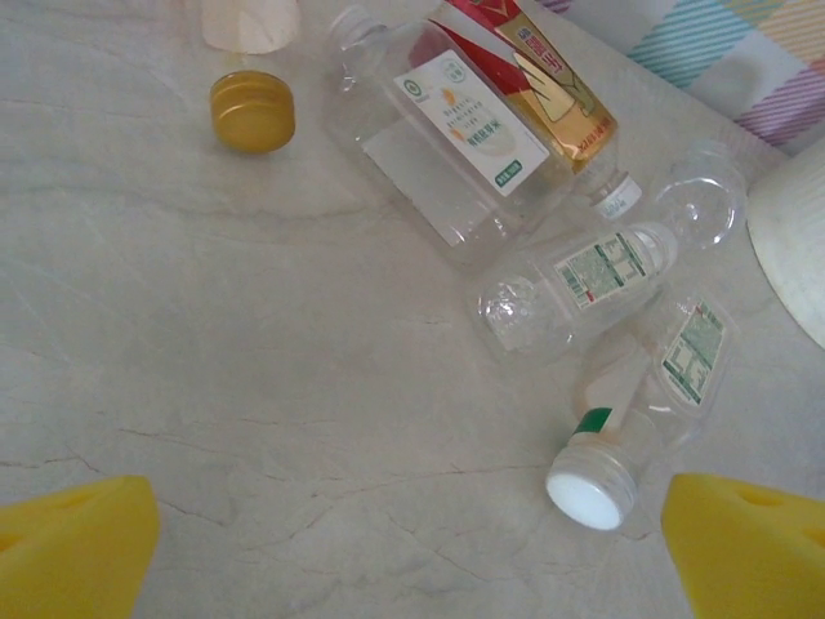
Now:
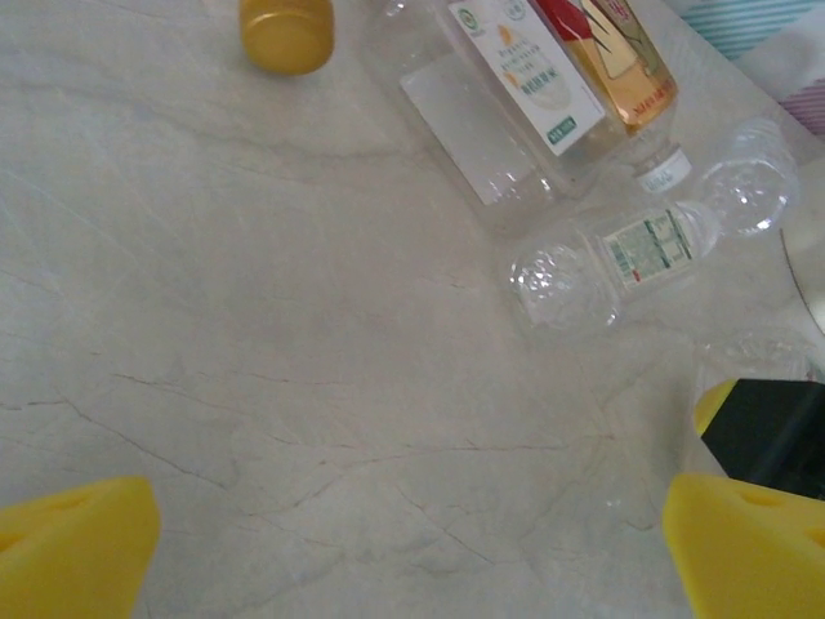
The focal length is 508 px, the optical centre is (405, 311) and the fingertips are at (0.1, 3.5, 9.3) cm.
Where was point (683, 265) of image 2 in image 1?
[638, 281]
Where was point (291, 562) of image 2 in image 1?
[290, 591]
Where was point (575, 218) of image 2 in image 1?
[526, 250]
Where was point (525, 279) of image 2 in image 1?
[491, 310]
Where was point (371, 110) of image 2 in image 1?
[338, 174]
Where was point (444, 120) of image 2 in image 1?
[403, 176]
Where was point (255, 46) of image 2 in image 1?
[227, 133]
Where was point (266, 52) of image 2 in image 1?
[237, 136]
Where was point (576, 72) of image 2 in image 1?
[518, 121]
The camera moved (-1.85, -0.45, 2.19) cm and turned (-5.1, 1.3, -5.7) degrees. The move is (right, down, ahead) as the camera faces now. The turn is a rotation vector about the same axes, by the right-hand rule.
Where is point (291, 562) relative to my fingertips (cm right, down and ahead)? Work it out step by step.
Match in image 1: (290, 591)
Lens distortion: small
With the camera's turn undone = (290, 591) rotated by (5.1, -1.3, 5.7) degrees = (259, 524)
Shift in y = 524 - 562 = -38 px
Pixels from centre = 524 - 311 = 213 px
Depth = (focal length * move down - pixels from centre * move ahead) / shift = (508 * (-0.45) - 213 * 2.19) / (-38) = (-228.6 - 466.47) / (-38) = -695.07 / (-38) = 18.3 cm
Right of the camera ≈ -4.1 cm
Down from the camera ≈ 9.2 cm
From the fingertips = (right, down, depth) - fingertips = (-4.1, 9.2, 18.3) - (0.1, 3.5, 9.3) = (-4.2, 5.7, 9.0) cm
If I closed now, would that point be between the fingertips? no
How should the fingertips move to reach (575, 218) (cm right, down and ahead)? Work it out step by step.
Match in image 1: (526, 250)
Lens distortion: small
With the camera's turn undone = (526, 250) rotated by (5.1, -1.3, 5.7) degrees = (523, 216)
Shift in x = 523 - 575 = -52 px
Pixels from centre = 523 - 405 = 118 px
Depth = (focal length * move right - pixels from centre * move ahead) / shift = (508 * (-1.85) - 118 * 2.19) / (-52) = (-939.8 - 258.42) / (-52) = -1198.22 / (-52) = 23.0 cm
Right of the camera = (x - centre x) * depth / focal length = (575 - 405) * 23.0 / 508 = 7.7 cm
Down from the camera = (y - centre y) * depth / focal length = (218 - 311) * 23.0 / 508 = -4.2 cm
From the fingertips = (right, down, depth) - fingertips = (7.7, -4.2, 23.0) - (0.1, 3.5, 9.3) = (7.6, -7.7, 13.7) cm
If I closed now, would that point be between the fingertips? no
